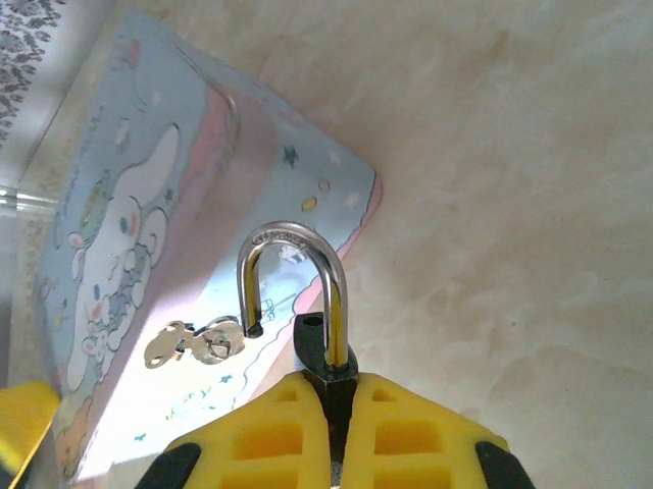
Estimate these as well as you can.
Input: Looking at this photo, is the key at [195, 341] farther from the camera than the padlock at [324, 359]? True or false?
Output: True.
Input: Find the distance between the shackle at [293, 267] and the key at [195, 341]. Measure in millimetres.
Output: About 46 millimetres.
Input: Which one is farther, camera-wise: the spot at pixel [652, 305] or the shackle at [293, 267]?
Output: The shackle at [293, 267].
Input: State how much farther from the camera the spot at pixel [46, 180] is than the spot at pixel [152, 395]. Measure in millimetres.
Output: About 394 millimetres.
